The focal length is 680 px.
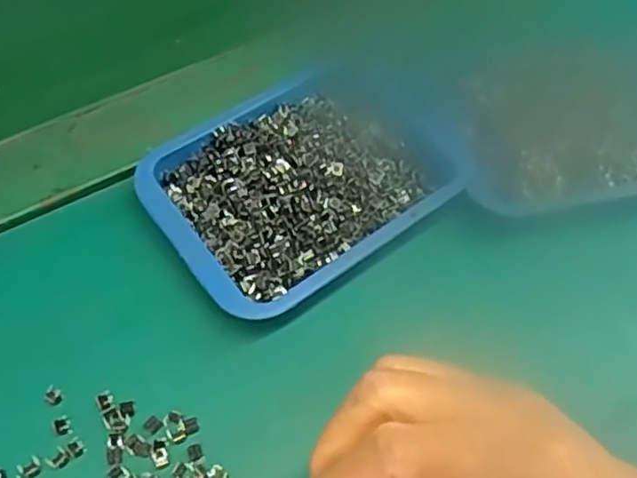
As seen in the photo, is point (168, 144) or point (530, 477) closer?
point (530, 477)

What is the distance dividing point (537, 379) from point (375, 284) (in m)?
0.090

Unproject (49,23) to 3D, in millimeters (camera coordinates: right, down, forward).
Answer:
(-174, -139, 433)

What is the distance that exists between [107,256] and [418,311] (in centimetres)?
16.2

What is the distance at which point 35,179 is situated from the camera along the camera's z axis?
367mm

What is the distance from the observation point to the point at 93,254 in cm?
35.1

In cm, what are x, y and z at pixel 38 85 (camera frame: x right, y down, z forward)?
(-17.7, -9.7, 42.5)

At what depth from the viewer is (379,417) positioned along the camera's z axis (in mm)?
200

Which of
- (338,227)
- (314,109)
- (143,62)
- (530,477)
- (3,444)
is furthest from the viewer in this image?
(143,62)

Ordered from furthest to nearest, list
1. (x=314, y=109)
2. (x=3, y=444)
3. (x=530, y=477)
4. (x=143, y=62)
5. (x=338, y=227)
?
(x=143, y=62) → (x=314, y=109) → (x=338, y=227) → (x=3, y=444) → (x=530, y=477)

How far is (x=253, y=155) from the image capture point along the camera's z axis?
36.5cm

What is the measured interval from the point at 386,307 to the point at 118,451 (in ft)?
0.461

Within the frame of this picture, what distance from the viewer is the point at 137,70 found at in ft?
1.442

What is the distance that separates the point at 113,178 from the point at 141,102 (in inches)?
2.05

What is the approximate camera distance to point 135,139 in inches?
15.17

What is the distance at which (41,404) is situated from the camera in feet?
1.013

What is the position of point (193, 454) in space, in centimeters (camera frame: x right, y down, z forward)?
(-5.6, 9.6, 30.1)

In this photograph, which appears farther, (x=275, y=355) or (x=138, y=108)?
(x=138, y=108)

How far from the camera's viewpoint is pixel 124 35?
1.460ft

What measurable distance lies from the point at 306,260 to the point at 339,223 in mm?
27

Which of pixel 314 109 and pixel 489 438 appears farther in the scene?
pixel 314 109

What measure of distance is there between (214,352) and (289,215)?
0.078 m

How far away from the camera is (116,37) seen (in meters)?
0.443
